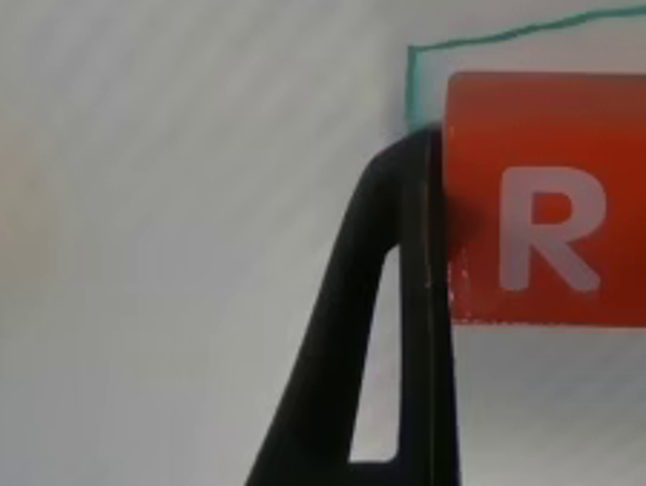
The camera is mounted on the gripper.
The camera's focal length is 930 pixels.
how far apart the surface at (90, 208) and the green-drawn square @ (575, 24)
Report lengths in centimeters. around 7.1 cm
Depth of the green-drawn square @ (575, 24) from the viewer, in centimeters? around 10.8 cm
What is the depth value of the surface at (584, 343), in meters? around 0.135 m
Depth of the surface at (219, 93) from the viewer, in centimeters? around 12.2 cm
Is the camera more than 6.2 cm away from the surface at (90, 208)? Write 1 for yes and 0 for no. 1
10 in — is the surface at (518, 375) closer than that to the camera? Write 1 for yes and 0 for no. 1
